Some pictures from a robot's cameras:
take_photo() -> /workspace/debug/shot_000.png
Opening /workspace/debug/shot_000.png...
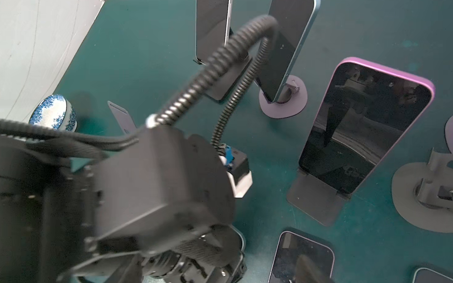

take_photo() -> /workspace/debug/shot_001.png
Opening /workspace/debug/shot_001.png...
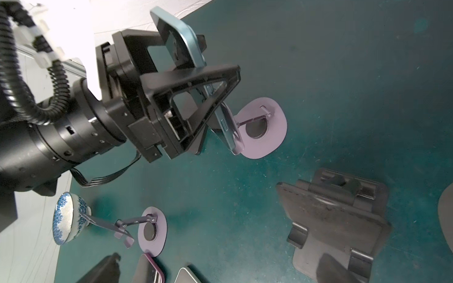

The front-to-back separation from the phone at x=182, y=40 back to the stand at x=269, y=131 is 0.151 m.
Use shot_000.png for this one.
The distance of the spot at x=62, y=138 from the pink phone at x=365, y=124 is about 0.241 m.
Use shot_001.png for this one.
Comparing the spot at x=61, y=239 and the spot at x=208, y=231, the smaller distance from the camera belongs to the spot at x=208, y=231.
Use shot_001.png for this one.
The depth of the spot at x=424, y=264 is 0.189 m.
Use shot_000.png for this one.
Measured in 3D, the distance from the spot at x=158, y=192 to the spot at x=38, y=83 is 0.756 m.
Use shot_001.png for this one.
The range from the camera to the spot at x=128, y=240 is 0.326 m.
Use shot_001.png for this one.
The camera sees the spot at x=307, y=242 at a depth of 0.236 m.
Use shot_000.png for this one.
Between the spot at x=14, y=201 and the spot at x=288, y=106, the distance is 0.361 m.
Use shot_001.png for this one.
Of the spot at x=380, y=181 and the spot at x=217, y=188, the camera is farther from the spot at x=217, y=188.
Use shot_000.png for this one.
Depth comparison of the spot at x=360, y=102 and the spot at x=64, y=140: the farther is the spot at x=360, y=102.
